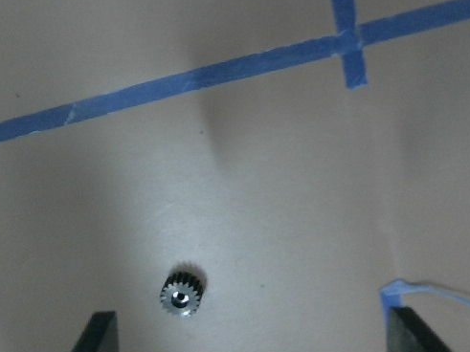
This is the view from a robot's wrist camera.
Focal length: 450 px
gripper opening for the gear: 2.1 cm.
